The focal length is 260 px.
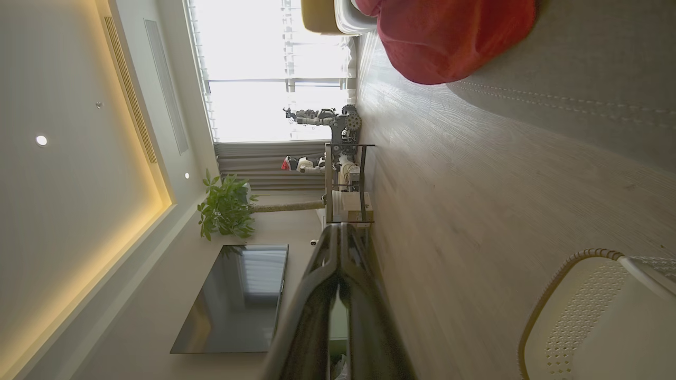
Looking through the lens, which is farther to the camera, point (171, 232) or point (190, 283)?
point (171, 232)

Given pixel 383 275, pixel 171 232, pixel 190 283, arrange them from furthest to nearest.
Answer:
pixel 171 232, pixel 190 283, pixel 383 275

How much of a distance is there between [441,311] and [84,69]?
3651mm

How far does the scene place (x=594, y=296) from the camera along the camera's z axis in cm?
35.6

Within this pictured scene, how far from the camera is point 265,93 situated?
3.850m

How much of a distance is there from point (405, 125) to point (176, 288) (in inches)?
110.25

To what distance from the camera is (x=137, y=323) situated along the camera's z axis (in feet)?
7.893

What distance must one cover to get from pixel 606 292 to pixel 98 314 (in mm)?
3392

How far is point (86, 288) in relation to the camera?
2.311 meters

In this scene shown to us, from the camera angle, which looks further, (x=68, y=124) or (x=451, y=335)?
(x=68, y=124)

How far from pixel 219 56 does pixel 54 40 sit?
5.827ft

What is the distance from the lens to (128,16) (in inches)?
111.48

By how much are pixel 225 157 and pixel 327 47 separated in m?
2.259

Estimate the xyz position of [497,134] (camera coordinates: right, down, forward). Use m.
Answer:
(0.465, -0.159, 0.755)

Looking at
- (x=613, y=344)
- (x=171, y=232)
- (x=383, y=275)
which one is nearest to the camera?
(x=613, y=344)

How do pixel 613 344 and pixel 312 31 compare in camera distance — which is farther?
pixel 312 31

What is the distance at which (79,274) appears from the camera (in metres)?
2.358

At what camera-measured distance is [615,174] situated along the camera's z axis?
0.437 meters

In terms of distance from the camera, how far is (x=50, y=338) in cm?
184.6

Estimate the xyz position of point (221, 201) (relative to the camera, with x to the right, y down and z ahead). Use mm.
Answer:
(-1582, 165, 3623)

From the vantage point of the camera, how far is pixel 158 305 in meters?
2.573

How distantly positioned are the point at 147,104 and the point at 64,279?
6.779ft

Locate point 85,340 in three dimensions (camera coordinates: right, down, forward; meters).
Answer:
(-2.164, 1.307, 2.177)
